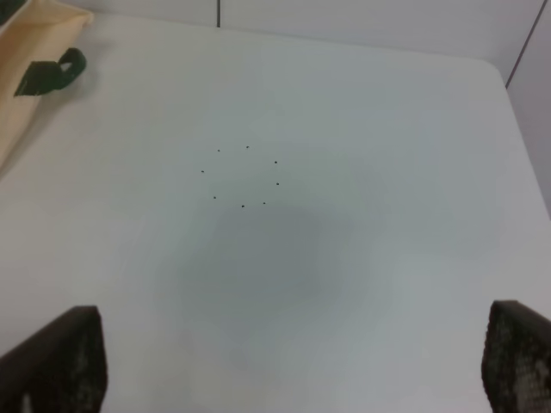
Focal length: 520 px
**Question:** From this vantage point, how far off is the surface at (30, 286)? Answer in a sentence.
**Answer:** The surface at (30, 286) sits 422 mm from the camera.

**Question:** From this vantage point, how far off is the surface at (120, 150)? Answer in a sentence.
**Answer:** The surface at (120, 150) sits 531 mm from the camera.

**Question:** From this vantage point, how far off is the surface at (92, 201)? Answer in a sentence.
**Answer:** The surface at (92, 201) sits 484 mm from the camera.

